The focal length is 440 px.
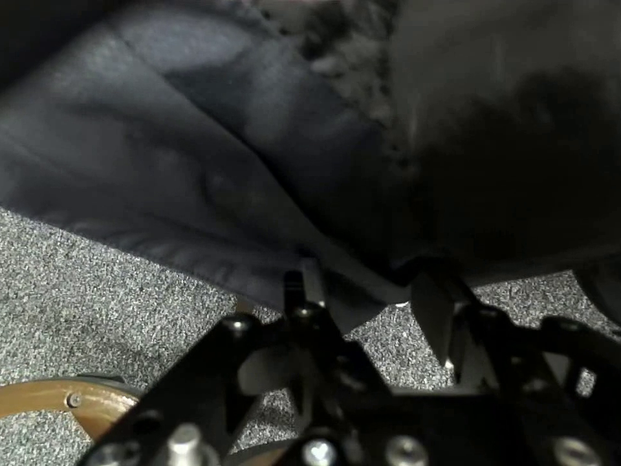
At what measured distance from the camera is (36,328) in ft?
2.714

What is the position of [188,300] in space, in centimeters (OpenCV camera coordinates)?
(-23.2, 12.8, 82.7)

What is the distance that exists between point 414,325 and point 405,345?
3.8 centimetres

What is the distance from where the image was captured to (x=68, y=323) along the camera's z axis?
0.827 m

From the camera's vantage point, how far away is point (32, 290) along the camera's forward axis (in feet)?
2.766

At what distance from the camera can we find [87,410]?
0.254 meters

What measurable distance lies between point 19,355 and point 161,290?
0.987 ft

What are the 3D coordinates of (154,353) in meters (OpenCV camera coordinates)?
(-0.292, 0.224, 0.810)

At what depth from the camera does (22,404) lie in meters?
0.252

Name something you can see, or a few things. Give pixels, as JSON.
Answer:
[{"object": "dark cloth", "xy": [165, 149]}]

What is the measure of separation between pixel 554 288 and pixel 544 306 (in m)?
0.036

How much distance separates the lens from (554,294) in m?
0.808

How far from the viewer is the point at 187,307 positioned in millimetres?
824

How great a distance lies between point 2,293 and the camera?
844mm

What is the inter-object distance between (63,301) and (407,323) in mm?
656
